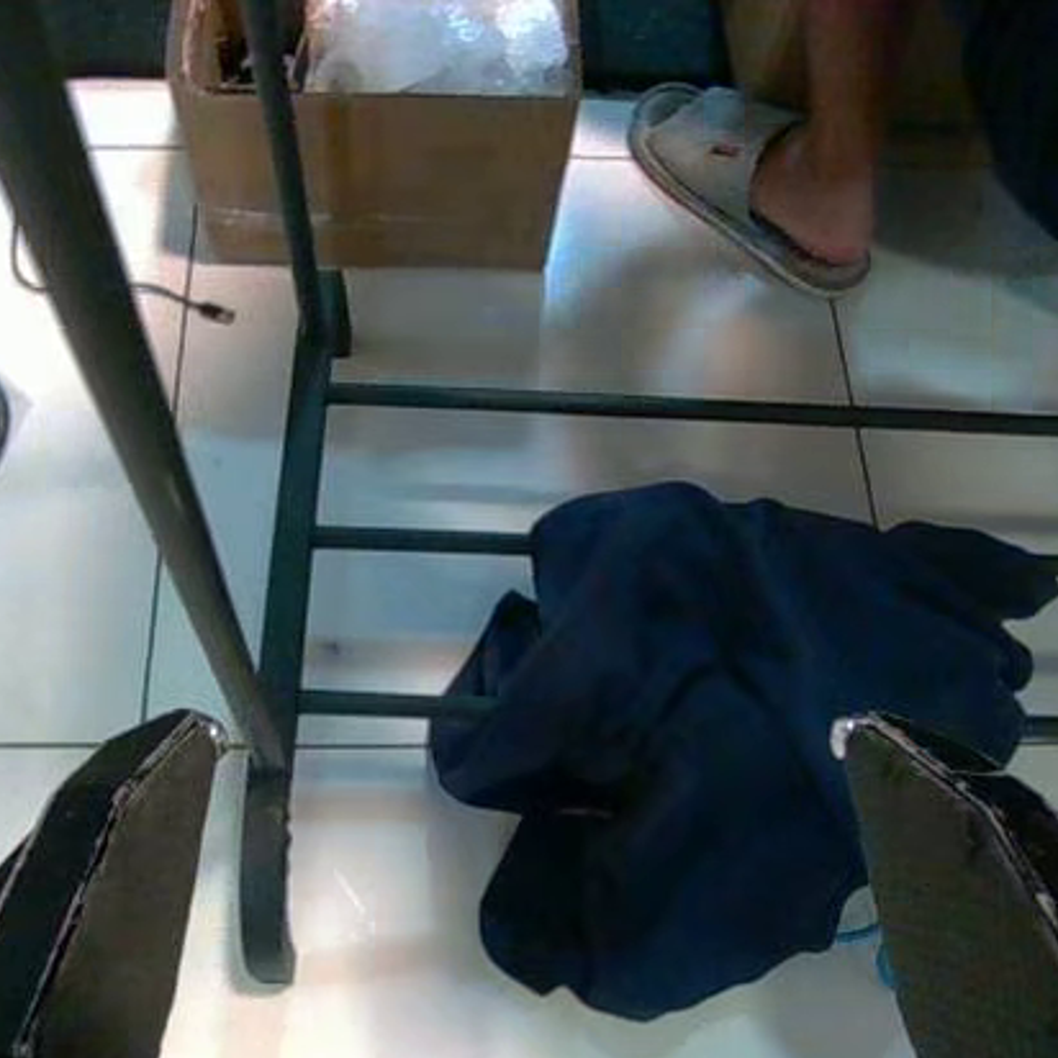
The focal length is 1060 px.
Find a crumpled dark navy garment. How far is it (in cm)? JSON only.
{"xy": [715, 722], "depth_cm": 64.6}
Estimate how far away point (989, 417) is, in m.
0.740
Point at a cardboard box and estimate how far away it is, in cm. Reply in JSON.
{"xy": [383, 142], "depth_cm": 78.9}
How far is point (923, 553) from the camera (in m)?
0.680
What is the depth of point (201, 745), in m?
0.108
